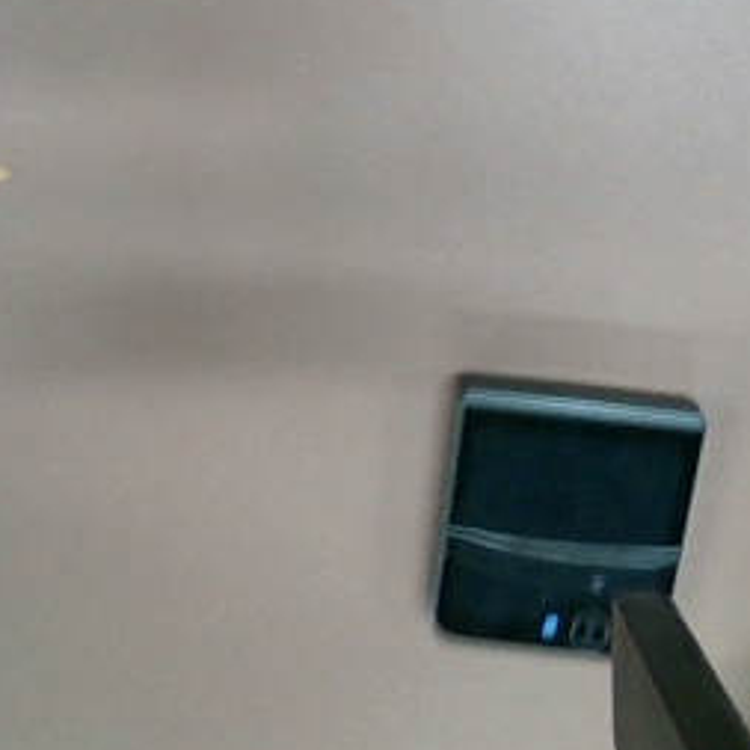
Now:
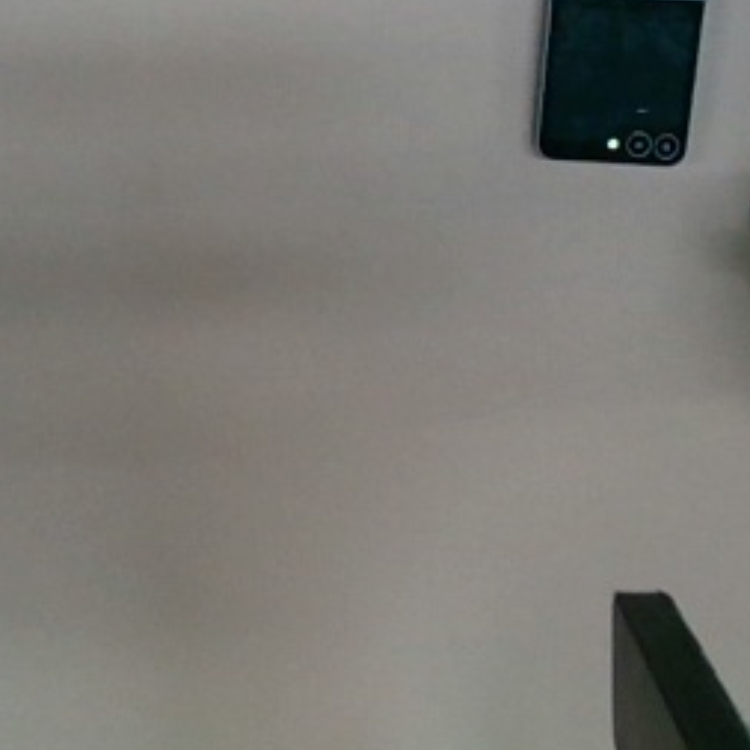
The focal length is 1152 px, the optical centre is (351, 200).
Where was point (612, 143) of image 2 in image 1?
[549, 626]
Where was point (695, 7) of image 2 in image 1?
[688, 434]
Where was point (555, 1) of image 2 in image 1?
[471, 414]
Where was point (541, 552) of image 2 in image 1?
out of view
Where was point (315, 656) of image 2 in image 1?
out of view
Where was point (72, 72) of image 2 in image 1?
out of view
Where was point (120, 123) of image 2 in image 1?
out of view
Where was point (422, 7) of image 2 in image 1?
[263, 397]
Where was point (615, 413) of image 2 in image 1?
out of view
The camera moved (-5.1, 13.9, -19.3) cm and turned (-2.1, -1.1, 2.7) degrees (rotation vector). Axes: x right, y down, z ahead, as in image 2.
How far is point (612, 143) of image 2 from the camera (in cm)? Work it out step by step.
Same point in image 1: (549, 626)
Lens distortion: small
Corrected for the turn = (549, 626) rotated by (2.1, 1.1, -2.7) degrees = (588, 570)
Shift in y = 570 - 143 = 427 px
Pixels from centre = 570 - 200 = 370 px
Depth = (focal length * move down - pixels from centre * move ahead) / shift = (1152 * 13.9 - 370 * (-19.3)) / 427 = (16012.8 - (-7141)) / 427 = 23153.8 / 427 = 54.2 cm
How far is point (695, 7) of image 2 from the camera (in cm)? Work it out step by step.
Same point in image 1: (688, 434)
Lens distortion: small
Corrected for the turn = (688, 434) rotated by (2.1, 1.1, -2.7) degrees = (720, 375)
Shift in y = 375 - 7 = 368 px
Pixels from centre = 375 - 200 = 175 px
Depth = (focal length * move down - pixels from centre * move ahead) / shift = (1152 * 13.9 - 175 * (-19.3)) / 368 = (16012.8 - (-3377.5)) / 368 = 19390.3 / 368 = 52.7 cm
